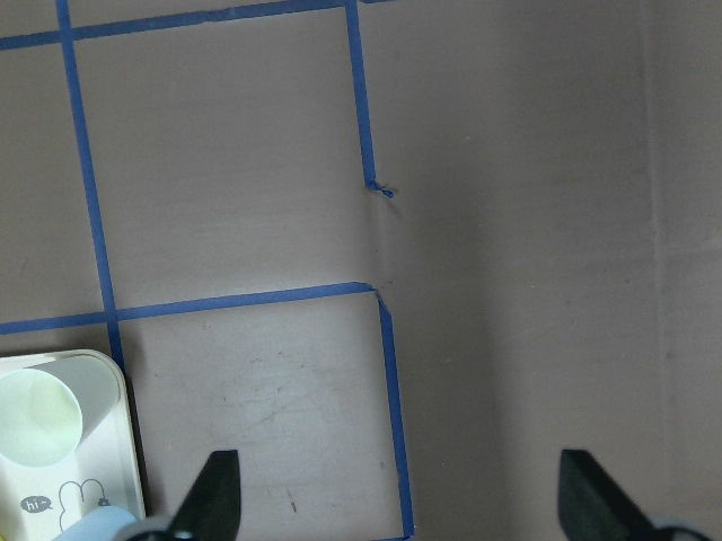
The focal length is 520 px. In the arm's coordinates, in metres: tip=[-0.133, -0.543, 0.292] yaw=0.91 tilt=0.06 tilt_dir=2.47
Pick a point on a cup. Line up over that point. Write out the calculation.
Cup: pixel (53, 402)
Spot straight below the gripper: (380, 321)
Offset right in the picture ≈ -0.292 m
Offset up in the picture ≈ -0.069 m
Picture right, in the arm's axes = (cos(yaw), sin(yaw)) = (cos(0.91), sin(0.91)) = (0.614, 0.790)
Picture up, in the arm's axes = (-sin(yaw), cos(yaw)) = (-0.790, 0.614)
Move = offset right × picture right + offset up × picture up = -0.292 × (0.614, 0.790) + (-0.069) × (-0.790, 0.614) = (-0.125, -0.273) m
Target = tip + move = (-0.133, -0.543) + (-0.125, -0.273) = (-0.258, -0.816) m
Length of the move = √((-0.125)² + (-0.273)²) = 0.300 m
Lined up to begin with (within 0.02 m)? 0.300 ≥ 0.02, so no
